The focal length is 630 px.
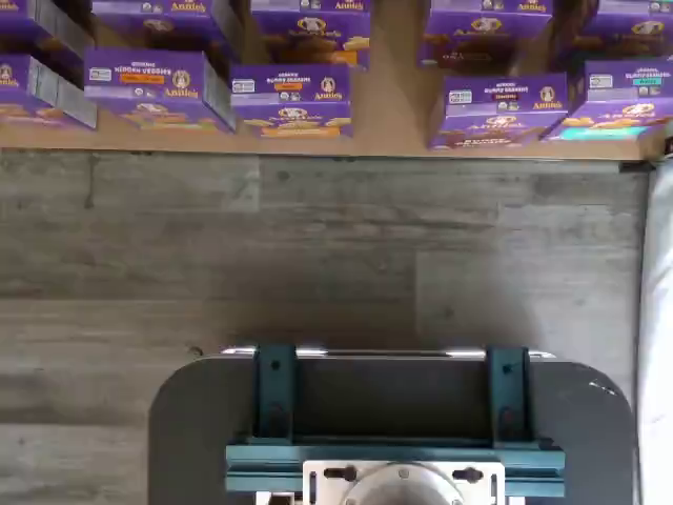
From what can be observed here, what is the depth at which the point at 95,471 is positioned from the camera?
1.028m

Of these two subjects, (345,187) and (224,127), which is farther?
(345,187)

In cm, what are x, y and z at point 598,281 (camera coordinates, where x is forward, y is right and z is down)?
(100.0, 39.7, 2.7)

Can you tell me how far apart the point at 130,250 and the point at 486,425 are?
0.634m

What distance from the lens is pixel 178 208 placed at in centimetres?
101.9

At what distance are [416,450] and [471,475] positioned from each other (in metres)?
0.057

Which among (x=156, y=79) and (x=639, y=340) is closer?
(x=156, y=79)

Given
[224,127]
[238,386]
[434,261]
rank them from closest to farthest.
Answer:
[238,386]
[224,127]
[434,261]

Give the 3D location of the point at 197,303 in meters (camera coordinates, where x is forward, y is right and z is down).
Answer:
(1.021, -0.239, 0.064)

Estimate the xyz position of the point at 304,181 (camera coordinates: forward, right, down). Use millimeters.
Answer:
(1013, -66, -132)

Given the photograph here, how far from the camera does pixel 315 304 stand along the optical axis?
1.016 metres

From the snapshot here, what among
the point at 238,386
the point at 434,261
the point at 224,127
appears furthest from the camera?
the point at 434,261

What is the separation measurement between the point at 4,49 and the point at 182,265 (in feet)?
1.265

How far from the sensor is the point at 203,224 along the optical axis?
3.342 ft

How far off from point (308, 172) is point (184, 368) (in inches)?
17.34

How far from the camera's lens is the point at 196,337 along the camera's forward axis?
1.022m

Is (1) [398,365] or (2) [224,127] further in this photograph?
(2) [224,127]

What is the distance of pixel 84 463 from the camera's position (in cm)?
102.8

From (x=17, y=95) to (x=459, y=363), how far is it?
0.608 meters

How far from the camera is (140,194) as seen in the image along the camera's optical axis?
102.0 cm

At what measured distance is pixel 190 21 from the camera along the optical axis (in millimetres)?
748

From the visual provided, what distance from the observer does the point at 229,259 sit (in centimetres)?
101.8

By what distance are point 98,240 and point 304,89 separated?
48.4 centimetres
